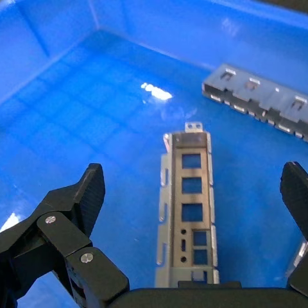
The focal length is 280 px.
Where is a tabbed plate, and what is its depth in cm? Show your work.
Position in the image: (275, 106)
Edges: (270, 124), (285, 86)
Size in pixels = √((285 − 270)² + (124 − 86)²) = 41 px
Actual size ≈ 3.0 cm
Distance from the camera = focal length × actual size ÷ size in pixels = 280 × 3.0 ÷ 41 = 20.5 cm
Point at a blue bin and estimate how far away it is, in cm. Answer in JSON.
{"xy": [288, 33], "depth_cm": 18.9}
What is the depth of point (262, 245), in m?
0.171
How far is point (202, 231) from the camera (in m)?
0.164
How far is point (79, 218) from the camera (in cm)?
12.1
